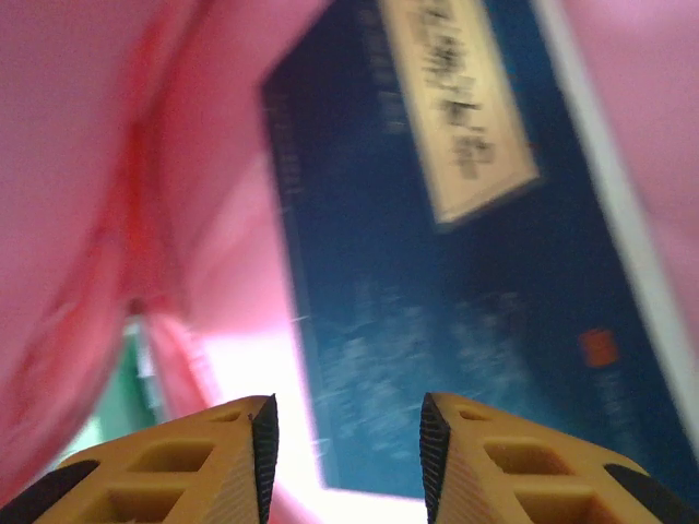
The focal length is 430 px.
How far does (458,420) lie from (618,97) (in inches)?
3.24

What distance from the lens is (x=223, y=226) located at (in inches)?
8.96

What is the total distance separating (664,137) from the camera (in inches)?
3.67

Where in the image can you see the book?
(437, 328)

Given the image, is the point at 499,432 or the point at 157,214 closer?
the point at 499,432

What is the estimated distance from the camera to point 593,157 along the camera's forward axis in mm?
102

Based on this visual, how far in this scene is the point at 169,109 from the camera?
275 millimetres

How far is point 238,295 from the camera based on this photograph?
0.713 feet

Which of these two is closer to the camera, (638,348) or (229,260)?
(638,348)

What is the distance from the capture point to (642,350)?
0.10 m

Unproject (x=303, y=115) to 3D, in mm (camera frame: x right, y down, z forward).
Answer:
(-21, -62, 182)

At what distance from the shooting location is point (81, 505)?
0.05 metres

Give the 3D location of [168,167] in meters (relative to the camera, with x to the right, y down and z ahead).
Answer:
(-0.118, -0.060, 0.273)

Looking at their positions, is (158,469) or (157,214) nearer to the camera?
(158,469)

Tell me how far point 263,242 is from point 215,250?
4.5 cm

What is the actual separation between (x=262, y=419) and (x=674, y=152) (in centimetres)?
10.4

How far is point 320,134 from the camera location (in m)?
0.17

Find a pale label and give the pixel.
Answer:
(459, 109)

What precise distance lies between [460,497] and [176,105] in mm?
275
